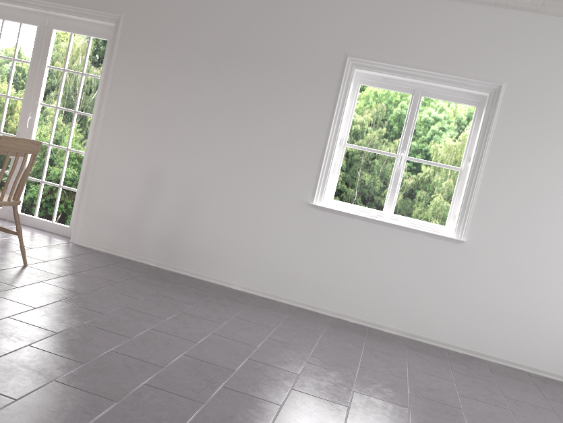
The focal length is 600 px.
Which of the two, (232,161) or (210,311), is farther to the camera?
(232,161)

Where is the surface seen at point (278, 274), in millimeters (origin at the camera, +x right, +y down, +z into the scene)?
(-24, 529, 4995)

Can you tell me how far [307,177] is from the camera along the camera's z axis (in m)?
4.93

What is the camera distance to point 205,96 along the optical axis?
16.6 ft

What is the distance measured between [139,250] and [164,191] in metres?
0.58

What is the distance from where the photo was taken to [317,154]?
4903 mm

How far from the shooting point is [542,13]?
178 inches

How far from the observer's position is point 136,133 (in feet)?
17.1

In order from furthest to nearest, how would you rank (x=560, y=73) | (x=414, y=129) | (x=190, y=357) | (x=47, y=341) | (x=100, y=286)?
(x=414, y=129)
(x=560, y=73)
(x=100, y=286)
(x=190, y=357)
(x=47, y=341)

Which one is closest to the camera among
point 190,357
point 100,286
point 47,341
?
point 47,341

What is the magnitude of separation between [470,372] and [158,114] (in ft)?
10.6

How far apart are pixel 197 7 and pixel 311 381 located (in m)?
3.33

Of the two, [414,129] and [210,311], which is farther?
[414,129]

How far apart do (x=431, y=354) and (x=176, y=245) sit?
7.41 feet

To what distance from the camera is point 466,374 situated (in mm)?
4166

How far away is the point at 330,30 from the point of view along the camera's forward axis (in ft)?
15.9

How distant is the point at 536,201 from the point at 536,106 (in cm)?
71

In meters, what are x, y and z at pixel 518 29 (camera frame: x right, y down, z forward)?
(1.78, -1.37, 4.58)

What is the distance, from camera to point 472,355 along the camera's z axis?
185 inches

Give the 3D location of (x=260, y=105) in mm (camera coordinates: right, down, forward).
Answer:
(-175, -884, 4985)

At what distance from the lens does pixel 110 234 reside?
17.3 ft

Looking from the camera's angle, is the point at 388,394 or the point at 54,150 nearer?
the point at 388,394

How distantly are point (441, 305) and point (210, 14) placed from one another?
305cm
